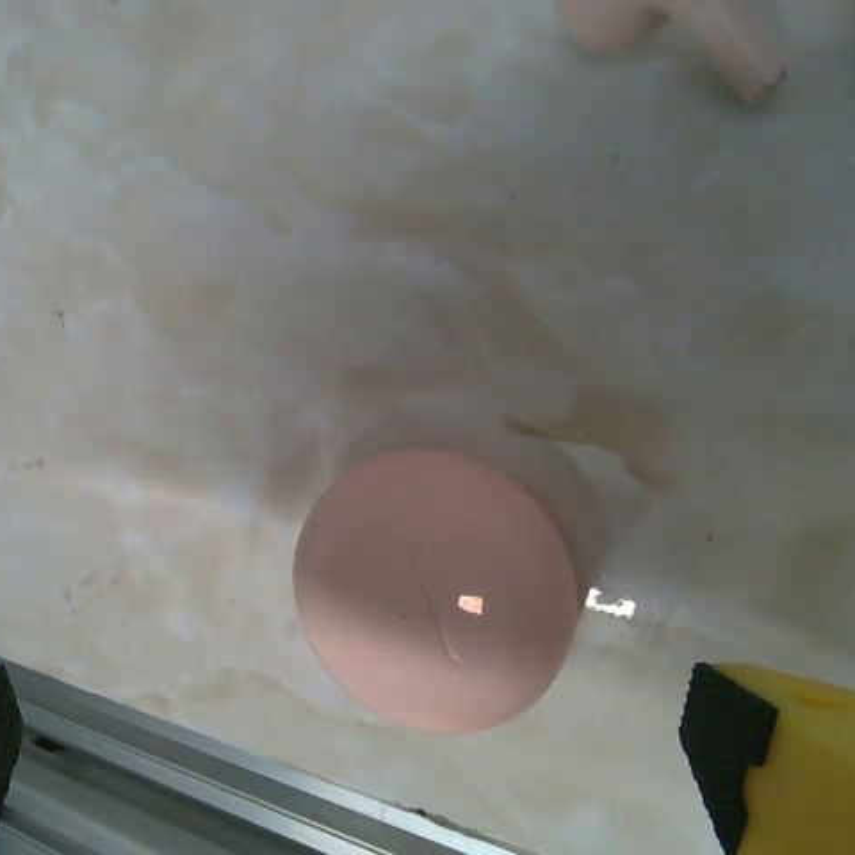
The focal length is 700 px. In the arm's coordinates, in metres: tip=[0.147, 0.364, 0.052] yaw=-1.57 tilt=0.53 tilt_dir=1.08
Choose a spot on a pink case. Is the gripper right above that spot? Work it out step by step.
Pink case: at (435, 588)
Spot straight below the gripper: (423, 621)
Error right in the image ~ 0.002 m
Error up in the image ~ 0.006 m
Image right, in the arm's axes = (cos(yaw), sin(yaw)) = (cos(-1.57), sin(-1.57)) = (0.001, -1.000)
Image up, in the arm's axes = (-sin(yaw), cos(yaw)) = (1.000, 0.001)
Move = error right * image right + error up * image up = 0.002 * (0.001, -1.000) + 0.006 * (1.000, 0.001) = (0.006, -0.002) m
New position = tip + move = (0.147, 0.364) + (0.006, -0.002) = (0.153, 0.362) m
Length of the move = sqrt(0.006**2 + (-0.002)**2) = 0.006 m
Lined up (within 0.02 m)? 0.006 < 0.02, so yes
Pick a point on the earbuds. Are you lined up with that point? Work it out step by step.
Earbuds: at (738, 52)
Spot straight below the gripper: (423, 621)
Error right in the image ~ 0.038 m
Error up in the image ~ 0.085 m
Image right, in the arm's axes = (cos(yaw), sin(yaw)) = (cos(-1.57), sin(-1.57)) = (0.001, -1.000)
Image up, in the arm's axes = (-sin(yaw), cos(yaw)) = (1.000, 0.001)
Move = error right * image right + error up * image up = 0.038 * (0.001, -1.000) + 0.085 * (1.000, 0.001) = (0.085, -0.038) m
New position = tip + move = (0.147, 0.364) + (0.085, -0.038) = (0.232, 0.326) m
Length of the move = sqrt(0.085**2 + (-0.038)**2) = 0.093 m
Lined up (within 0.02 m)? 0.093 >= 0.02, so no
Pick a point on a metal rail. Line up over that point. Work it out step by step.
Metal rail: at (136, 750)
Spot straight below the gripper: (423, 621)
Error right in the image ~ -0.084 m
Error up in the image ~ -0.063 m
Image right, in the arm's axes = (cos(yaw), sin(yaw)) = (cos(-1.57), sin(-1.57)) = (0.001, -1.000)
Image up, in the arm's axes = (-sin(yaw), cos(yaw)) = (1.000, 0.001)
Move = error right * image right + error up * image up = -0.084 * (0.001, -1.000) + (-0.063) * (1.000, 0.001) = (-0.063, 0.084) m
New position = tip + move = (0.147, 0.364) + (-0.063, 0.084) = (0.084, 0.448) m
Length of the move = sqrt((-0.063)**2 + 0.084**2) = 0.105 m
Lined up already (within 0.02 m)? 0.105 >= 0.02, so no
